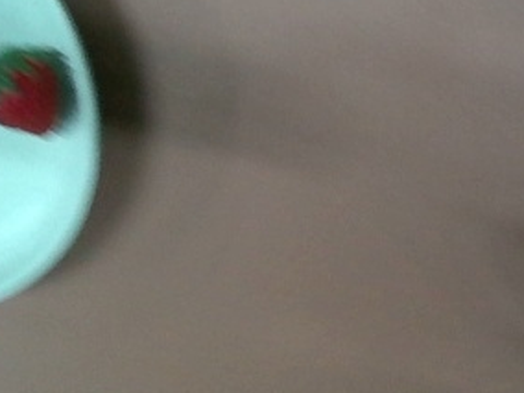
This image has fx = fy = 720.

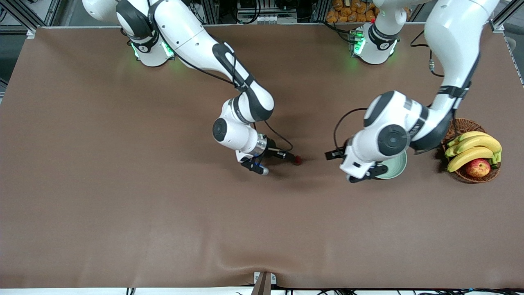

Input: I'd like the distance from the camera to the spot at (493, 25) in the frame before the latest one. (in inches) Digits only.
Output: 10.2
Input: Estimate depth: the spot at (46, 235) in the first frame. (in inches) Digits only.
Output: 12.6
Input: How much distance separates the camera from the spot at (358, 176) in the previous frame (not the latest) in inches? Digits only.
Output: 11.7
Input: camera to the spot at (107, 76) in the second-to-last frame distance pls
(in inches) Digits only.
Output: 11.9
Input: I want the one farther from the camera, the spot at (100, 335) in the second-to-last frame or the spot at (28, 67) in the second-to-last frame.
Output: spot at (100, 335) in the second-to-last frame
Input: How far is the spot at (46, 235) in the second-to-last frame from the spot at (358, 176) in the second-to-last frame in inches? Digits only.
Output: 5.2
